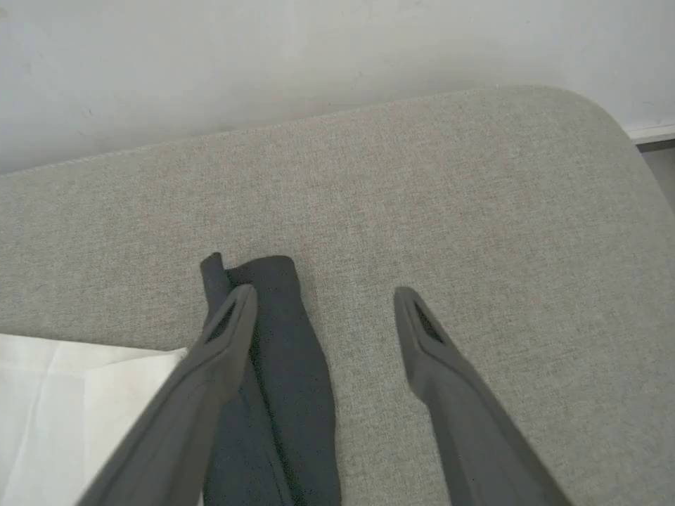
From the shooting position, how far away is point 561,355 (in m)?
0.197

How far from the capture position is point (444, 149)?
246mm

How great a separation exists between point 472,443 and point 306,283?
0.488 feet

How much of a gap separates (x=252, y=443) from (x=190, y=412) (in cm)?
11.9

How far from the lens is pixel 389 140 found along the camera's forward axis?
0.812ft

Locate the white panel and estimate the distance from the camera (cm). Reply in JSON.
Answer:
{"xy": [5, 407], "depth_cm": 17.7}

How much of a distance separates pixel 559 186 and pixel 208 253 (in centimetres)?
23.9

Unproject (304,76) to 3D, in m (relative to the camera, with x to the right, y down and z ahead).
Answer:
(-0.032, -0.170, 0.331)

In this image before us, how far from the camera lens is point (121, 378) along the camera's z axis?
175 mm

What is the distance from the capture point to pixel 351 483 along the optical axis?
0.558 ft

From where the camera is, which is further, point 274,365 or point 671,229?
point 671,229

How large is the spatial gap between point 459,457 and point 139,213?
0.233 metres

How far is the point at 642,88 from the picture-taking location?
1.500ft

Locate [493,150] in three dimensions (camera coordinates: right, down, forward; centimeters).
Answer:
(11.1, -7.3, 24.9)

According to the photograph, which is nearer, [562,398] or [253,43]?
[562,398]

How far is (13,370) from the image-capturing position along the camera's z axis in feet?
0.604

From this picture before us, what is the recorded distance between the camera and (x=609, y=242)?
0.743 feet
